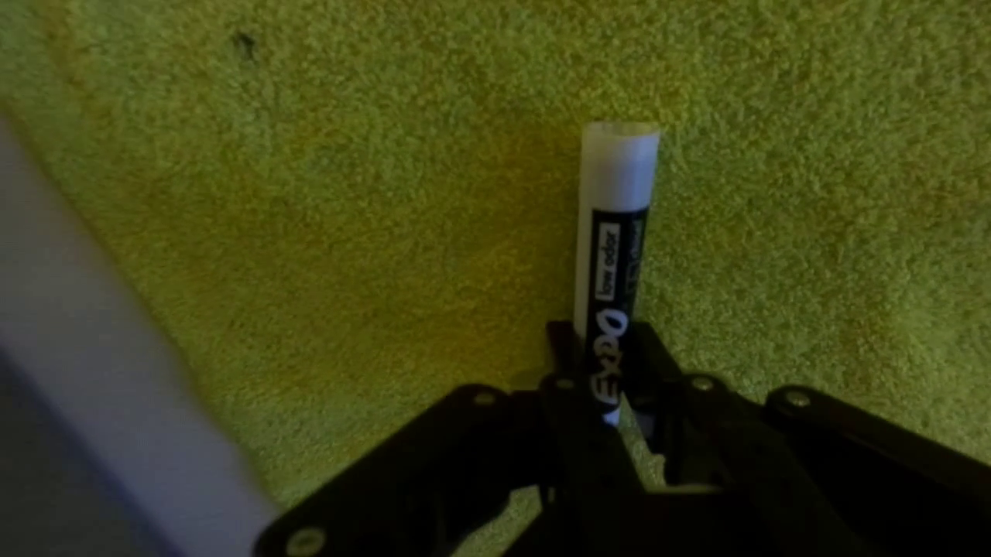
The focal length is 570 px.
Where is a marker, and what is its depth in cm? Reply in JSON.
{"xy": [621, 144], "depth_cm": 13.1}
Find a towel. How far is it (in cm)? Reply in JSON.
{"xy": [307, 153], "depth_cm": 15.4}
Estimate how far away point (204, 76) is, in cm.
14.7
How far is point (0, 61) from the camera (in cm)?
15.1
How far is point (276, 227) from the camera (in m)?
0.166
